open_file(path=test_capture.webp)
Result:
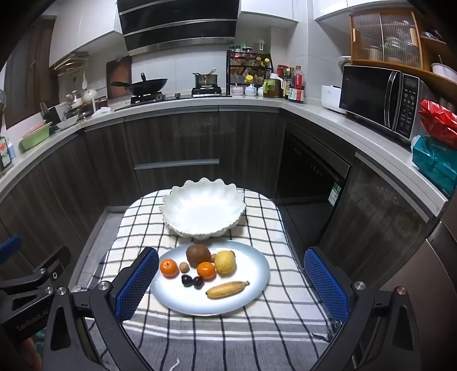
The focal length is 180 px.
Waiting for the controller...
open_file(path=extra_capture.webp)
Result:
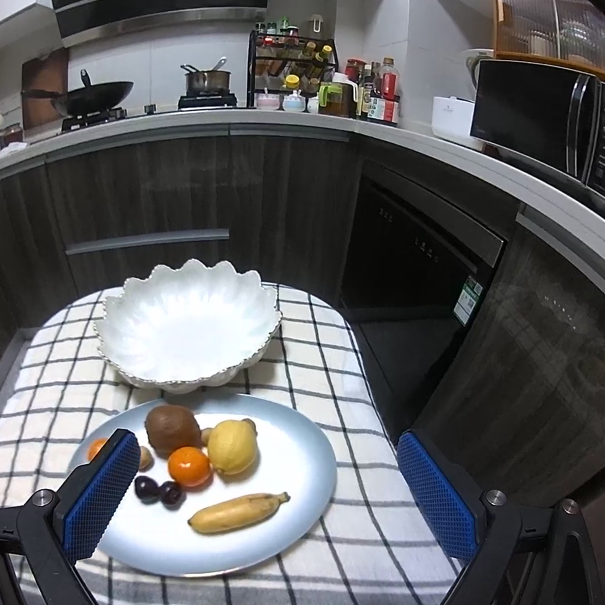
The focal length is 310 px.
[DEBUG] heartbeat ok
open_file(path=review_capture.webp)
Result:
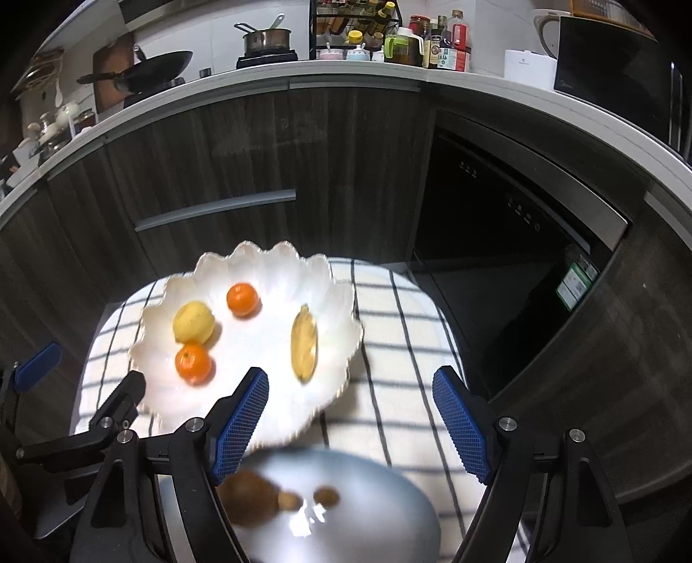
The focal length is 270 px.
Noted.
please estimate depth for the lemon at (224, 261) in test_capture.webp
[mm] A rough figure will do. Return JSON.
{"answer_mm": 407}
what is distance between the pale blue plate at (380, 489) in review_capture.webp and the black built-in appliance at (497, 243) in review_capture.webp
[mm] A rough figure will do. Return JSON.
{"answer_mm": 500}
